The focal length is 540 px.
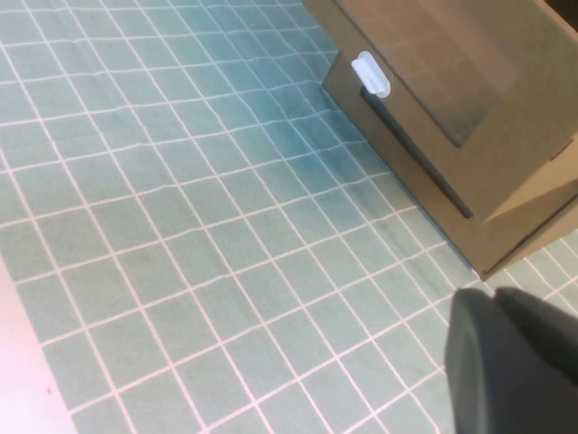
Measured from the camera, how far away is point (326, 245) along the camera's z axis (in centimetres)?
48.7

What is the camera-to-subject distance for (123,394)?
0.347 metres

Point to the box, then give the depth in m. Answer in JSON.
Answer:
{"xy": [470, 108], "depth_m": 0.381}

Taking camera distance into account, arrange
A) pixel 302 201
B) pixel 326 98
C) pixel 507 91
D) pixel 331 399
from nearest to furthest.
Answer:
1. pixel 507 91
2. pixel 331 399
3. pixel 302 201
4. pixel 326 98

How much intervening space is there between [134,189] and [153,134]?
2.75 inches

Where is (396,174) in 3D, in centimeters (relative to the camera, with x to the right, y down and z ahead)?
(12.2, -5.2, 58.0)

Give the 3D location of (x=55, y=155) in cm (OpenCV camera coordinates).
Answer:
(-18.2, -5.4, 44.2)

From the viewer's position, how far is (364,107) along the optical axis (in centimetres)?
59.1

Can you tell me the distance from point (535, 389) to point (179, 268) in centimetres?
36.5

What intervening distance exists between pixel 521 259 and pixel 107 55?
469 millimetres

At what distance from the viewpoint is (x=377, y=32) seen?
418 millimetres

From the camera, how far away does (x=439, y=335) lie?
0.470 m

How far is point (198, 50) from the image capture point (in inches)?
23.44

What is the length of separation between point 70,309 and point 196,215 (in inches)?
5.07

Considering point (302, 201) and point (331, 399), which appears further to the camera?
point (302, 201)

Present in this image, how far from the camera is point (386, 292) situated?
479 millimetres

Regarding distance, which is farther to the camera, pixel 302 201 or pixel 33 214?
pixel 302 201

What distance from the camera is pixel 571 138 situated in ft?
0.989
